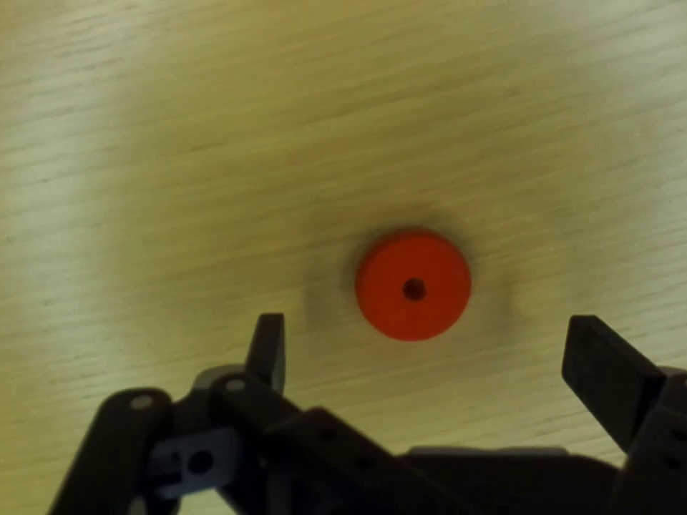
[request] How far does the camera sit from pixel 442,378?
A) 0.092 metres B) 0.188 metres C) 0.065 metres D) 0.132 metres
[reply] B) 0.188 metres
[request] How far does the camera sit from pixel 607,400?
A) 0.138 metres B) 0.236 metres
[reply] A) 0.138 metres
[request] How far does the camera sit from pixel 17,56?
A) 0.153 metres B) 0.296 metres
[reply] A) 0.153 metres
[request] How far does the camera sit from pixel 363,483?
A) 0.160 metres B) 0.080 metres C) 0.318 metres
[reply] B) 0.080 metres
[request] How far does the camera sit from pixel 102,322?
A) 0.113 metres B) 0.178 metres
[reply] B) 0.178 metres
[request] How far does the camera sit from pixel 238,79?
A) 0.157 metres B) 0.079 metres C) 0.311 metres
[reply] A) 0.157 metres
